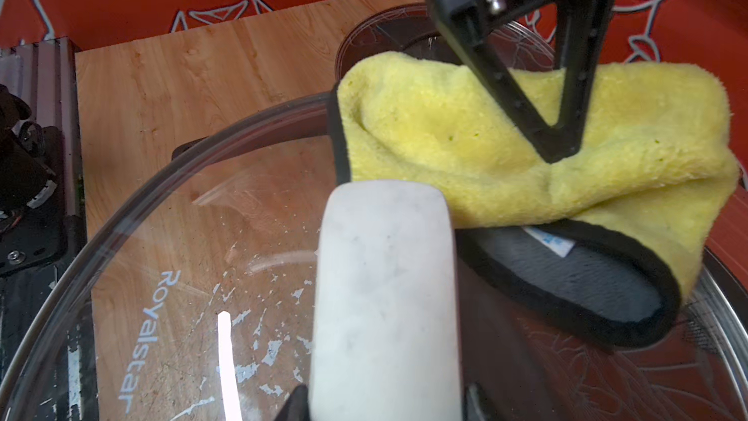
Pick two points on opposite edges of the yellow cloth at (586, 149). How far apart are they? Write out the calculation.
Actual span ~ 18.6 cm
Edge pixels: (345, 76), (731, 193)
Span in the image = sqrt((731 - 345)**2 + (193 - 76)**2) = 403 px
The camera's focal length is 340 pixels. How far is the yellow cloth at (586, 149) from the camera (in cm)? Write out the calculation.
Depth = focal length * actual span / span in the image = 340 * 18.6 / 403 = 15.7 cm
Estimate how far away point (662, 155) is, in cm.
13.9
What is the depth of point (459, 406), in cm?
8.0
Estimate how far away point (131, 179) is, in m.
0.426
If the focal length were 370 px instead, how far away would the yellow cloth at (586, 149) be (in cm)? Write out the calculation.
Depth = focal length * actual span / span in the image = 370 * 18.6 / 403 = 17.1 cm
